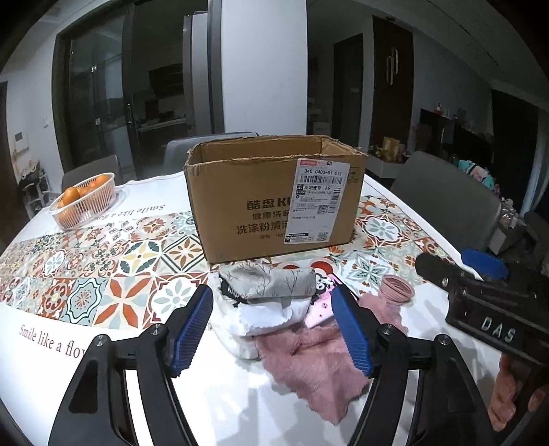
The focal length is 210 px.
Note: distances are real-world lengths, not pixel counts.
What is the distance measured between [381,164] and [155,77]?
3594 millimetres

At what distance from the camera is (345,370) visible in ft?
0.492

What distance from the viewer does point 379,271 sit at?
28.4 centimetres

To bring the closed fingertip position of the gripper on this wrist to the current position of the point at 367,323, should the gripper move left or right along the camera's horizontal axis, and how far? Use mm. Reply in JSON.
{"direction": "right", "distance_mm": 41}

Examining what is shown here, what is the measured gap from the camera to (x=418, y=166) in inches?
19.10

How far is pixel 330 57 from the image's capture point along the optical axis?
2.481 meters

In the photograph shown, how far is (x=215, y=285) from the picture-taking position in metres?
0.201

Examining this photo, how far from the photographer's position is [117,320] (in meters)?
0.207

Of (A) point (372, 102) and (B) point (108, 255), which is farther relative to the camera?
(A) point (372, 102)

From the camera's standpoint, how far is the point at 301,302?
0.199 m

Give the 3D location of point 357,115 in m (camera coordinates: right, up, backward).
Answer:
(1.169, 1.622, -2.417)

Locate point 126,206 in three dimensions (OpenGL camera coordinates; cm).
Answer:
(-39.8, 7.3, -47.5)

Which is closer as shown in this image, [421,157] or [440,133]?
[421,157]

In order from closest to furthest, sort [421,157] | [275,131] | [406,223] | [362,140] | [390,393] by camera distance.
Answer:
[390,393]
[406,223]
[421,157]
[275,131]
[362,140]

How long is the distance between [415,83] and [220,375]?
3288 millimetres

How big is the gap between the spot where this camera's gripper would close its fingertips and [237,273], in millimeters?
82

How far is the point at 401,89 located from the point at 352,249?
9.163 feet

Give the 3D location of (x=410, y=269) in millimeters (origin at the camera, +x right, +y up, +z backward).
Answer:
(219, -58, -280)

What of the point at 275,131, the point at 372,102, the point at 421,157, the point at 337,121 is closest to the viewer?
the point at 421,157

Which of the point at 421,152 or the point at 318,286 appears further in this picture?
the point at 421,152

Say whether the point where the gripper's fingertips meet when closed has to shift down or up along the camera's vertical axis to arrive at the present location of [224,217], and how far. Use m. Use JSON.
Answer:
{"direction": "up", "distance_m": 0.055}

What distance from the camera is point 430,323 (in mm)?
200

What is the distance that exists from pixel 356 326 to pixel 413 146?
3.115 meters

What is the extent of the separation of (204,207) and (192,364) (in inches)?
7.07

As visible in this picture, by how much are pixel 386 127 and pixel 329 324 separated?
2.756 meters

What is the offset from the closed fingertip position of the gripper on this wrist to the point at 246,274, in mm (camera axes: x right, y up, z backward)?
(-24, -5, -72)

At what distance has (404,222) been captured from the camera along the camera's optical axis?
0.389 meters
